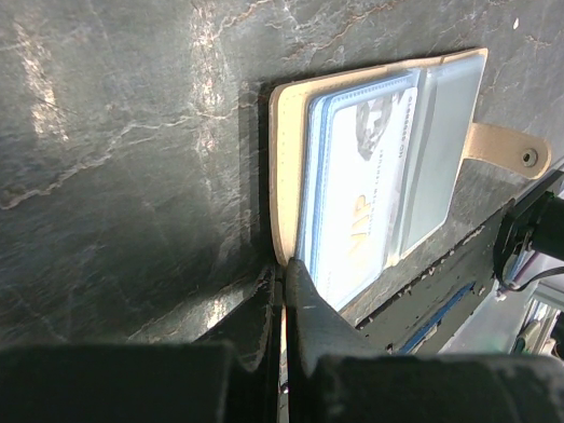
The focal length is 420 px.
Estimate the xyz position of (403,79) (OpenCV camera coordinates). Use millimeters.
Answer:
(46, -49, 157)

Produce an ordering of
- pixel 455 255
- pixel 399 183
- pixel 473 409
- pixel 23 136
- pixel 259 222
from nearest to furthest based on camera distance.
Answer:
pixel 473 409, pixel 23 136, pixel 259 222, pixel 399 183, pixel 455 255

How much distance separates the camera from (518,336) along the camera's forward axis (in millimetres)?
863

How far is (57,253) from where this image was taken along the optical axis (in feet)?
0.30

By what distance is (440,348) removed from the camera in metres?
0.38

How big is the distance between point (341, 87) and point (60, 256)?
0.314ft

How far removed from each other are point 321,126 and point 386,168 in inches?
2.04

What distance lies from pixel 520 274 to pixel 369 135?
0.40 meters

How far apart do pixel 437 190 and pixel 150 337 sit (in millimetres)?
166

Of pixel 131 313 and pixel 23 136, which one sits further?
pixel 131 313

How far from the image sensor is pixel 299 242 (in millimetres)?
147

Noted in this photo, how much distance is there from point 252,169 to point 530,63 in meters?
0.26

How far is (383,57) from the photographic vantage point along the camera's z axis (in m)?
0.16

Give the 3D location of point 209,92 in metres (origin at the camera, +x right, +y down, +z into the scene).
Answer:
(-0.018, -0.030, 0.107)

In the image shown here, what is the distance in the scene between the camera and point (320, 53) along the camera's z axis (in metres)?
0.13

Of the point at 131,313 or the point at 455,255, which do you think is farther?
the point at 455,255

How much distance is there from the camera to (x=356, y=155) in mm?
152

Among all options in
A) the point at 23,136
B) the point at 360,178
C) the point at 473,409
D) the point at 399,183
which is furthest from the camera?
the point at 399,183

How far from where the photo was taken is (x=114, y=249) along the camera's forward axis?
0.338 feet

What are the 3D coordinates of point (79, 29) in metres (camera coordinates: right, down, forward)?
(-0.039, -0.035, 0.081)

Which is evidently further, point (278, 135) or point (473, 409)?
point (278, 135)

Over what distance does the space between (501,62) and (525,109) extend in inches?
3.71

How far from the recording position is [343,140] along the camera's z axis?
0.467ft
